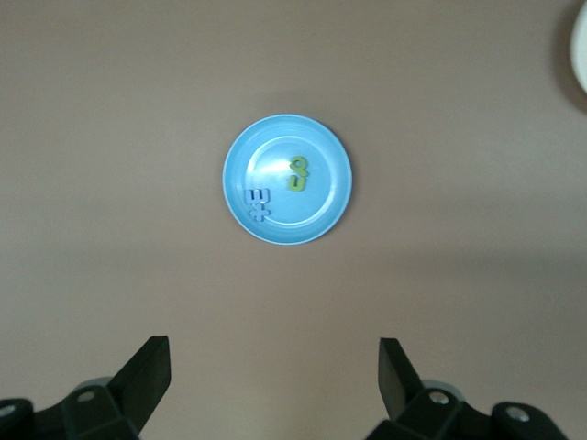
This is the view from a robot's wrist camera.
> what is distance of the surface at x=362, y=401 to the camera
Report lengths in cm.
Roughly 60 cm.
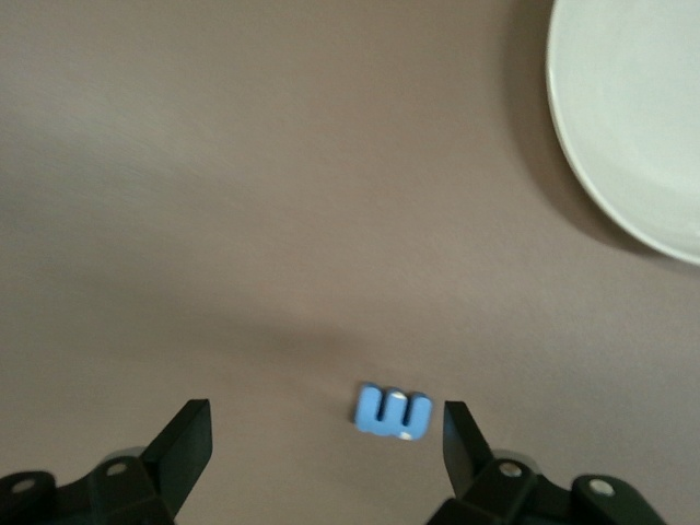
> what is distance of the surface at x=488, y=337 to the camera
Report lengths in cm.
Roughly 23 cm.
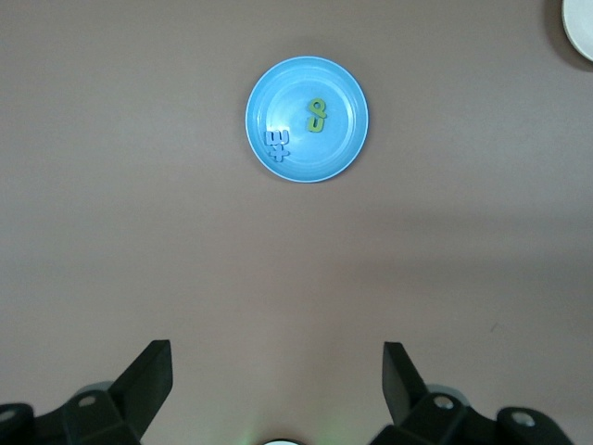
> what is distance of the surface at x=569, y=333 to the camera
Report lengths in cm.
Roughly 65 cm.
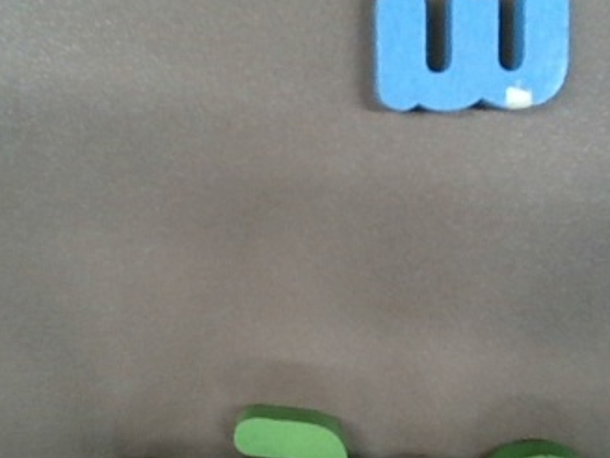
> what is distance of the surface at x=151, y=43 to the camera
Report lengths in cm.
Roughly 14 cm.
